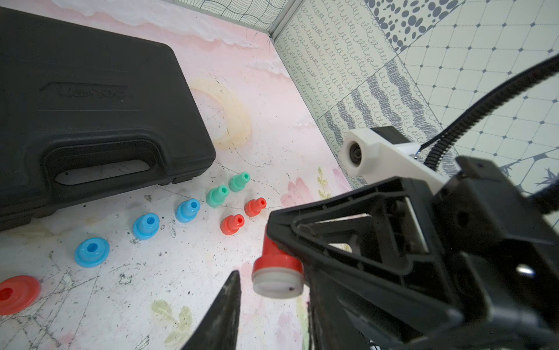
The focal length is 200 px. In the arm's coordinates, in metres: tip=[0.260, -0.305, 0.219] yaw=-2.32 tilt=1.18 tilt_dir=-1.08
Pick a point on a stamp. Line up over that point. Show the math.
Stamp: at (278, 273)
Where the gripper would land: (275, 281)
Error right in the picture ≈ -0.001 m
Error up in the picture ≈ 0.003 m
Picture right, in the arm's axes = (cos(yaw), sin(yaw)) = (cos(-2.32), sin(-2.32)) = (-0.681, -0.732)
Picture up, in the arm's axes = (-sin(yaw), cos(yaw)) = (0.732, -0.681)
Move = error right · picture right + error up · picture up = -0.001 · (-0.681, -0.732) + 0.003 · (0.732, -0.681) = (0.003, -0.001) m
Target = tip + move = (0.260, -0.305) + (0.003, -0.001) = (0.263, -0.306) m
Length of the move = √(0.003² + (-0.001)²) = 0.003 m
Lined up before moving (within 0.02 m)? 0.003 < 0.02, so yes
